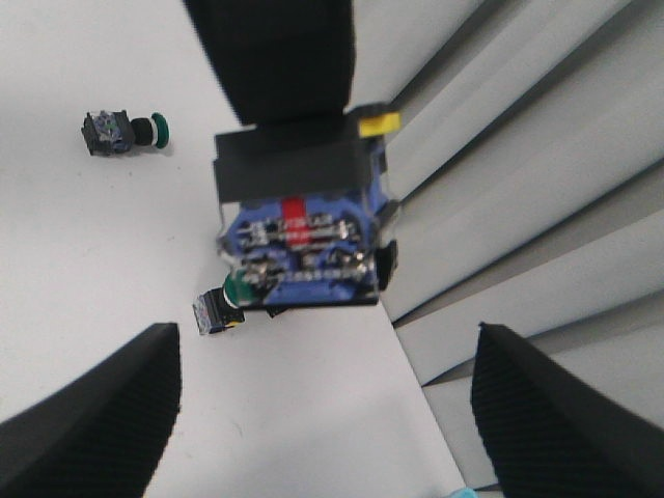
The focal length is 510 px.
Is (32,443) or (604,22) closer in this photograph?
(32,443)

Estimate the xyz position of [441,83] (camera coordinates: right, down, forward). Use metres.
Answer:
(0.125, -0.170, 0.569)

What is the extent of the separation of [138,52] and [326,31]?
1.867 ft

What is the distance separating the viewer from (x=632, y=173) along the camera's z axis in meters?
0.44

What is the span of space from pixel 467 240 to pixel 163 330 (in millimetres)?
484

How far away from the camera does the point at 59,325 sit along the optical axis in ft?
1.39

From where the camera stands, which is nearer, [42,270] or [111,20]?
[42,270]

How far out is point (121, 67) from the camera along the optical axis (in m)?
0.59

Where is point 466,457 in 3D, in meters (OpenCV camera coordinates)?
(0.163, 0.260, 0.607)

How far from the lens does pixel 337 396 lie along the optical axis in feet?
1.84

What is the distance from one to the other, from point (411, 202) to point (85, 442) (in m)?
0.59

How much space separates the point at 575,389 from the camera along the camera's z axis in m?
0.09

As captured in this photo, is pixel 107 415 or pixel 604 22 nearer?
pixel 107 415

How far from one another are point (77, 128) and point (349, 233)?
1.487ft

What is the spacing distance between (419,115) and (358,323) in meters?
0.26

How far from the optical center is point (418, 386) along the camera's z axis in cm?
64.2

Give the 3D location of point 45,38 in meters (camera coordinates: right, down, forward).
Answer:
(-0.300, -0.210, 0.545)

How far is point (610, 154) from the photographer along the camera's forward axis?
1.429 feet

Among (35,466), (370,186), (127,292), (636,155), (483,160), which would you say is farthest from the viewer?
(483,160)

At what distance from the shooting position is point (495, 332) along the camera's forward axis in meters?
0.11

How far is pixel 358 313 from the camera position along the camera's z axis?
2.093 feet

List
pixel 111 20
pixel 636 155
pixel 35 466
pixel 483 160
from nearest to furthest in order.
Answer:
pixel 35 466 < pixel 636 155 < pixel 483 160 < pixel 111 20

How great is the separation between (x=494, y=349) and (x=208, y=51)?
10.1cm
